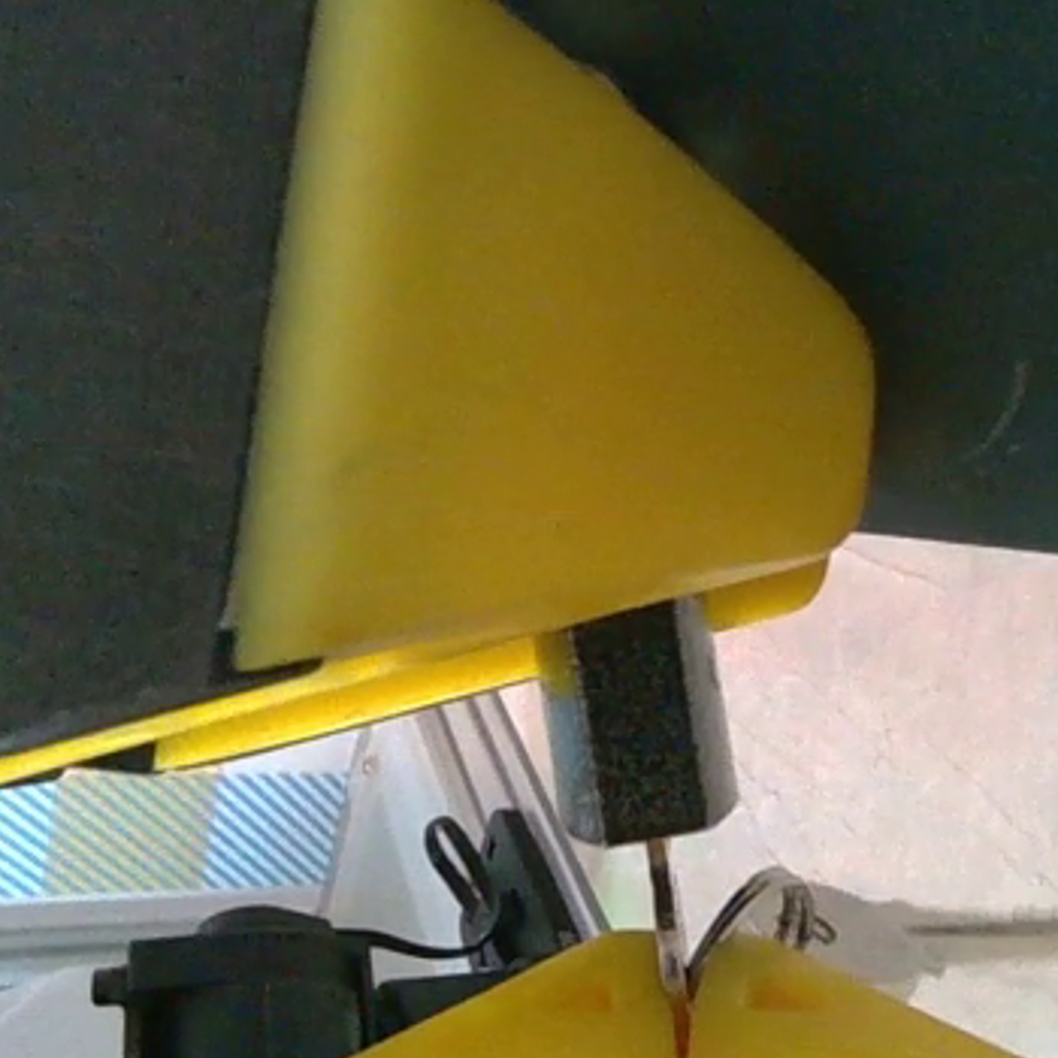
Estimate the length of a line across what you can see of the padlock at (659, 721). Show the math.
Real size ≈ 1.2 cm
Edges: (550, 738), (721, 712)
Apparent size = √((721 - 550)² + (738 - 712)²) = 173 px
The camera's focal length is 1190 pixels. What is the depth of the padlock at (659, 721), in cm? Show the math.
Depth = focal length × real size / apparent size = 1190 × 1.2 / 173 = 8.3 cm
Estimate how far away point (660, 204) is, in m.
0.063
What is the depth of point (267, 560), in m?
0.052
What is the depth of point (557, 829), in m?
0.444
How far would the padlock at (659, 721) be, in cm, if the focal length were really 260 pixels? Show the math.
Depth = focal length × real size / apparent size = 260 × 1.2 / 173 = 1.8 cm
